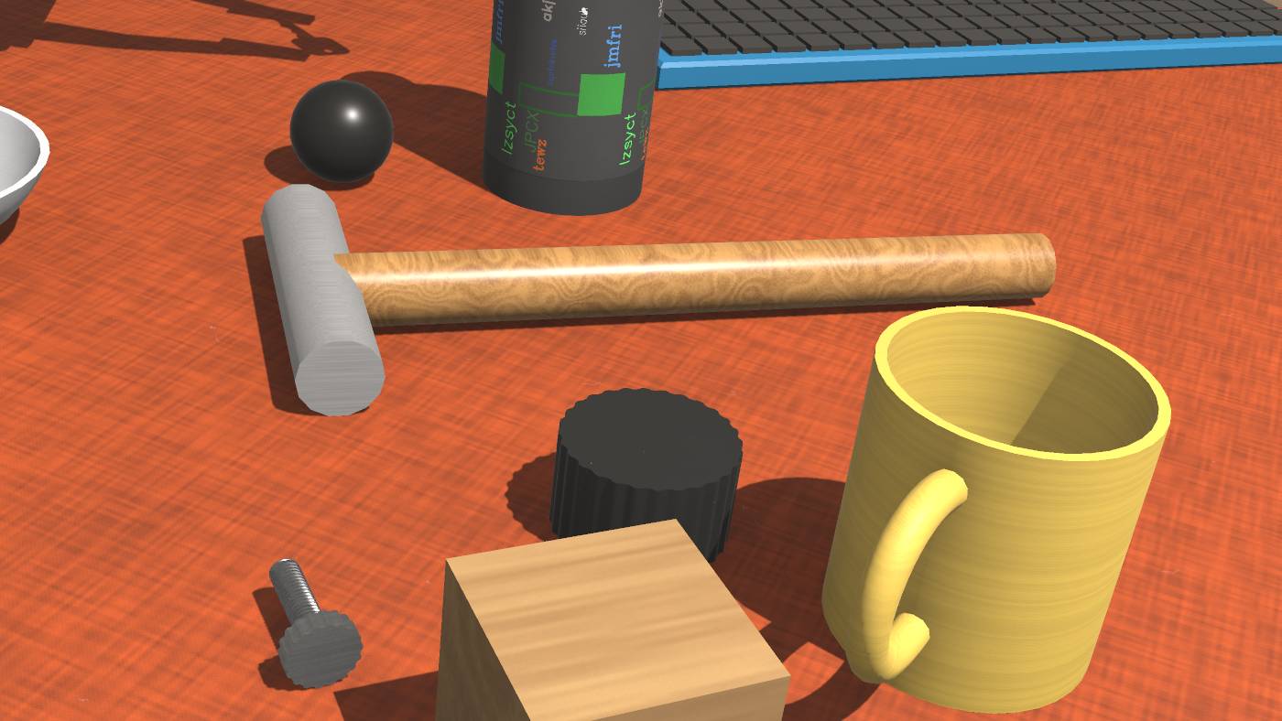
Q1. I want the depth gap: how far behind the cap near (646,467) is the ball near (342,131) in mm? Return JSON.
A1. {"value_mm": 175}

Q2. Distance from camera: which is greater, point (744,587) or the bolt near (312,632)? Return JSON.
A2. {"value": "point (744,587)"}

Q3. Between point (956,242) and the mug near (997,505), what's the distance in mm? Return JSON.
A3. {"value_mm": 229}

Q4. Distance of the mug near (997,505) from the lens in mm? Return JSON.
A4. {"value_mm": 371}

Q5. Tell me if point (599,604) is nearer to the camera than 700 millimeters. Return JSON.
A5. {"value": true}

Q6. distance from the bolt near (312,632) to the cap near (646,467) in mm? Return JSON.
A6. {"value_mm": 101}

